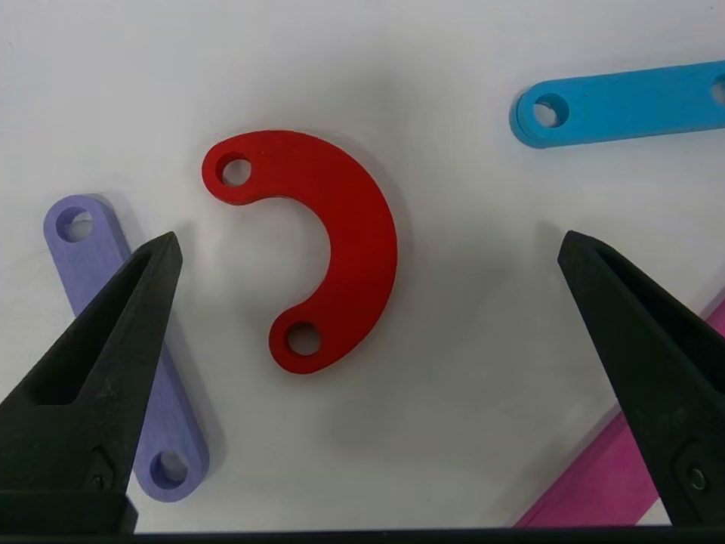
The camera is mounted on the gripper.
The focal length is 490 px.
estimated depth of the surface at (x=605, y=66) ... 15.0 centimeters
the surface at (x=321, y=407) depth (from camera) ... 13.5 centimeters
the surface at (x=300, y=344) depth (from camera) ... 13.5 centimeters
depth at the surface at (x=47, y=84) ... 14.3 centimeters
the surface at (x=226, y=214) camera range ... 14.0 centimeters
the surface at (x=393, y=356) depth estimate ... 13.7 centimeters
